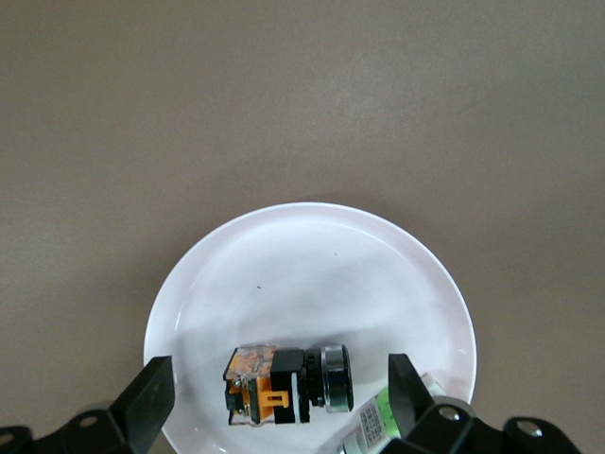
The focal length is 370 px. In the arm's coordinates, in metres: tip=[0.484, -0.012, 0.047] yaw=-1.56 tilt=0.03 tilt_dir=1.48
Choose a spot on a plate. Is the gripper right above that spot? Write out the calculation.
Plate: pixel (293, 274)
Going straight down, the gripper lands at: (288, 319)
Error right in the image ≈ 0.004 m
Error up in the image ≈ 0.028 m
Image right, in the arm's axes = (cos(yaw), sin(yaw)) = (cos(-1.56), sin(-1.56)) = (0.011, -1.000)
Image up, in the arm's axes = (-sin(yaw), cos(yaw)) = (1.000, 0.011)
Move = error right × image right + error up × image up = 0.004 × (0.011, -1.000) + 0.028 × (1.000, 0.011) = (0.028, -0.004) m
Goal = tip + move = (0.484, -0.012) + (0.028, -0.004) = (0.512, -0.016) m
Length of the move = √(0.028² + (-0.004)²) = 0.028 m
Lined up (within 0.02 m)? 0.028 ≥ 0.02, so no
